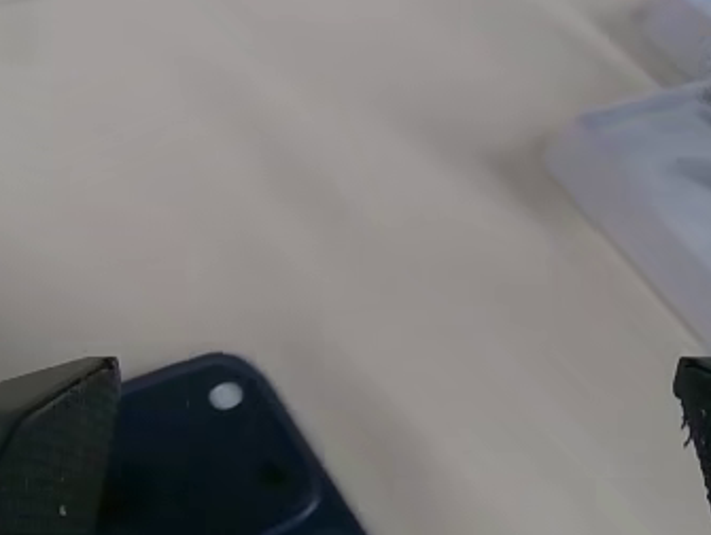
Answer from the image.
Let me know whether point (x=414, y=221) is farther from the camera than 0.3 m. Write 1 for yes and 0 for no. 0
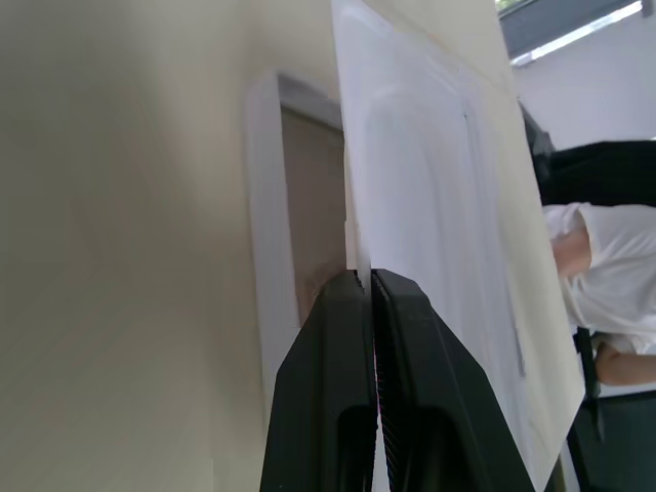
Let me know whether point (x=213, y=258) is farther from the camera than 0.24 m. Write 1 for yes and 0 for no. 0
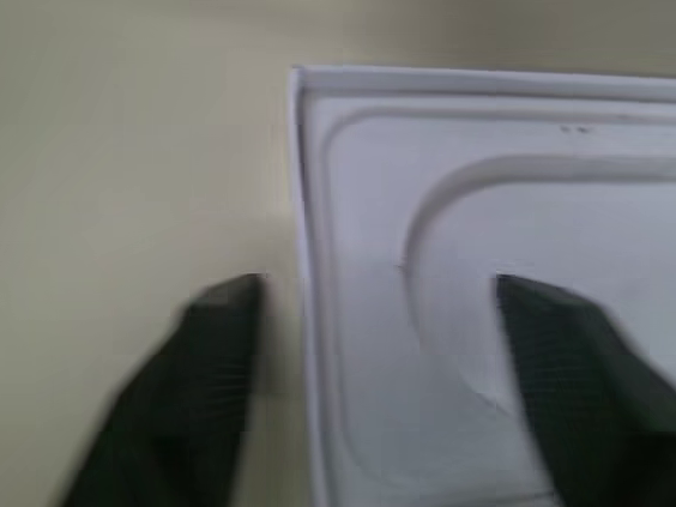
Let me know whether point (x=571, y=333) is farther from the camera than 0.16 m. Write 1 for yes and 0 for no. 0
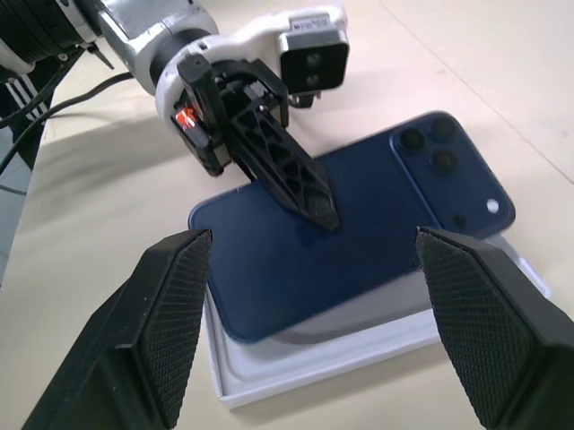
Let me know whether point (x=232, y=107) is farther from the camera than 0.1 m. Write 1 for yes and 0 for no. 1
